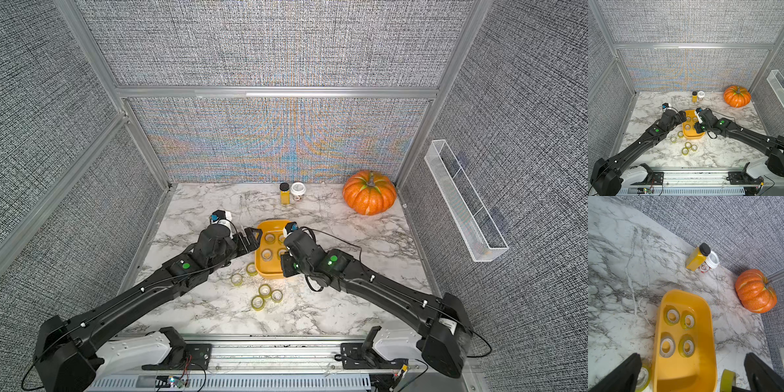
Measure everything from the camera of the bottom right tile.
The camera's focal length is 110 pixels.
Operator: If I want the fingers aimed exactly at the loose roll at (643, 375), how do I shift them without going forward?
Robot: Left by 10.2 centimetres and down by 16.4 centimetres.
